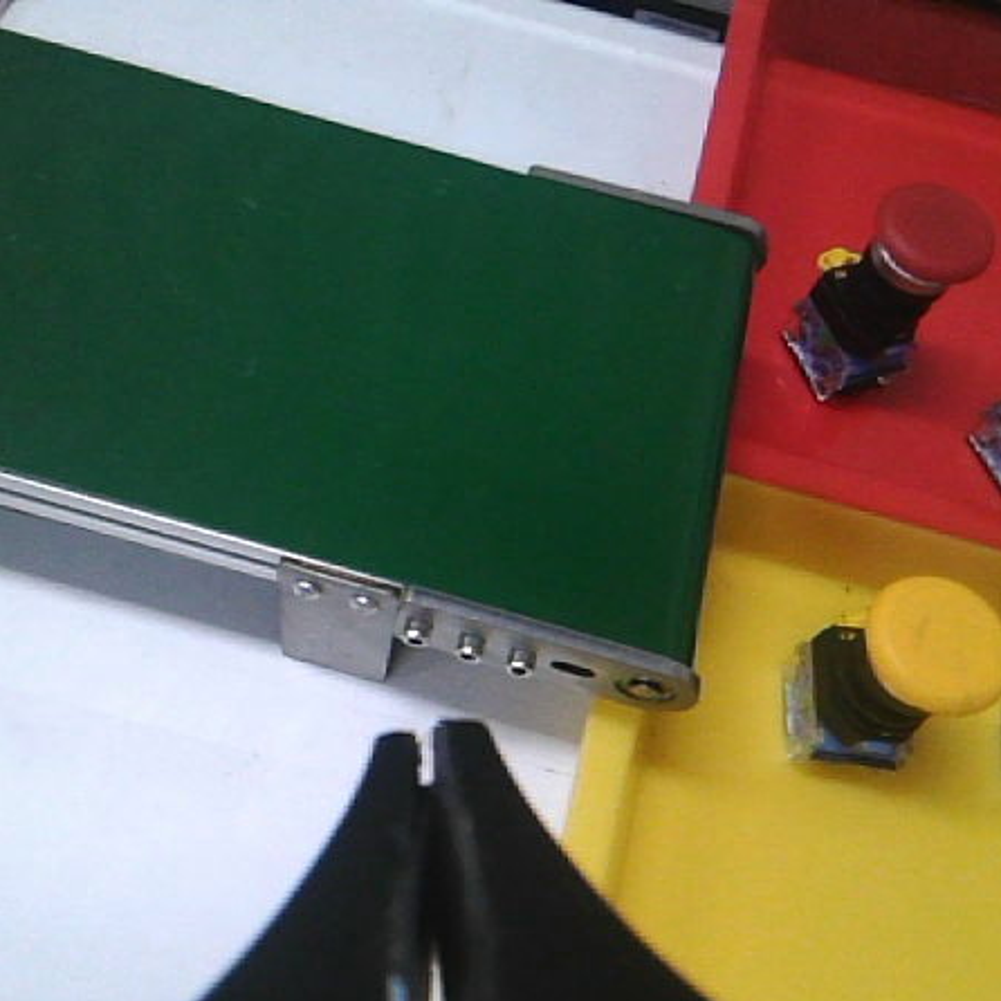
If this photo were flipped top to bottom, which half would the part of the yellow tray at (914, 921) appear in, left or right?
A) left B) right
B
Someone facing the camera is told to glance toward the red button at (934, 234). With 12 o'clock straight ahead, should they glance nearer 9 o'clock or 3 o'clock?
A) 9 o'clock B) 3 o'clock
A
